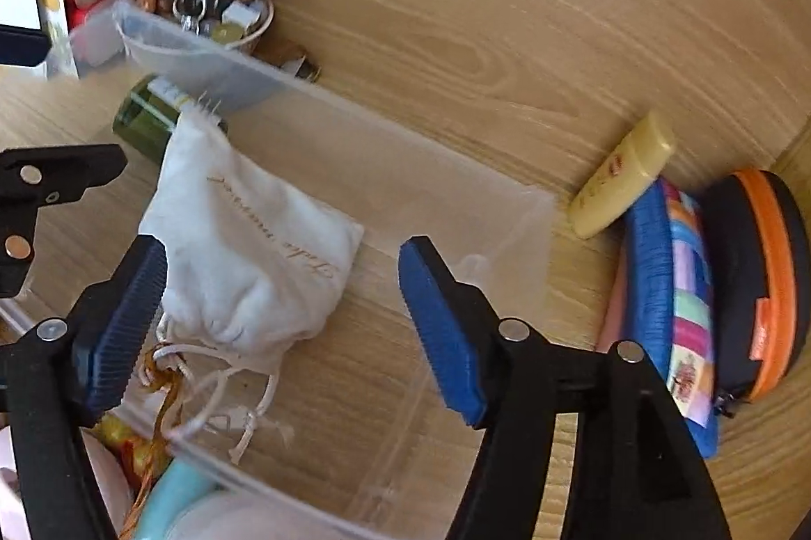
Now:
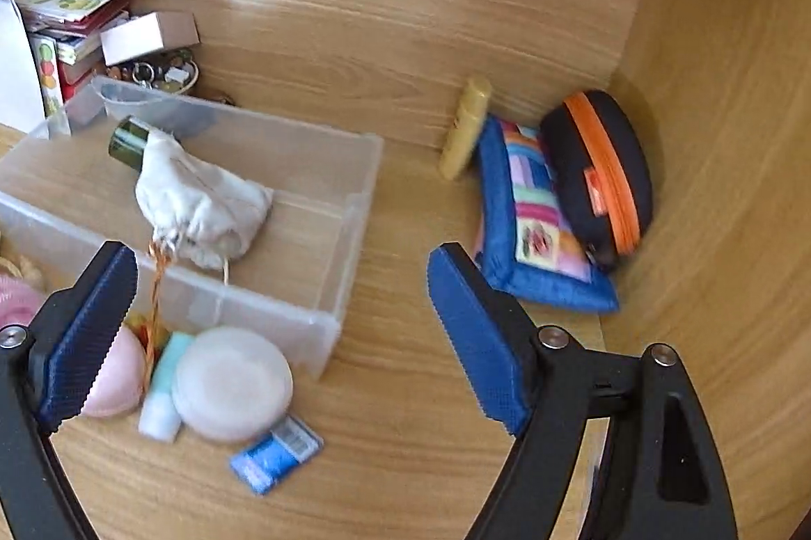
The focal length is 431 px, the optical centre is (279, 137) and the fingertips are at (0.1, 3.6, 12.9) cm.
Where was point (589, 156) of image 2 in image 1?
[767, 280]
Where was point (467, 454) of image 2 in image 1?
out of view
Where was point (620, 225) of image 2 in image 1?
[767, 374]
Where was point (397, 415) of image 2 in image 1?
out of view
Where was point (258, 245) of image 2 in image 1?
[327, 314]
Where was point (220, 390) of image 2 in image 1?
out of view
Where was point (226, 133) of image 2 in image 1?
[304, 122]
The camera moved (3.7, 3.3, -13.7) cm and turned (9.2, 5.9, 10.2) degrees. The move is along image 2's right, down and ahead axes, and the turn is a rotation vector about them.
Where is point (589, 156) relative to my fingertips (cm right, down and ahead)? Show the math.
Match in image 1: (767, 280)
Lens distortion: too large to triangulate
Estimated depth ≈ 25.8 cm
Right of the camera ≈ 22.8 cm
Down from the camera ≈ 1.4 cm
From the fingertips = (right, down, depth) - fingertips = (22.8, 1.4, 25.8) - (0.1, 3.6, 12.9) = (22.7, -2.2, 12.9) cm
Between the fingers? no
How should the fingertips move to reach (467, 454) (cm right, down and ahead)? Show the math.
Match in image 1: out of view, so can't triangulate
Estimated depth ≈ 19.1 cm
Right of the camera ≈ 11.4 cm
Down from the camera ≈ 19.3 cm
From the fingertips = (right, down, depth) - fingertips = (11.4, 19.3, 19.1) - (0.1, 3.6, 12.9) = (11.3, 15.7, 6.2) cm
Between the fingers? no
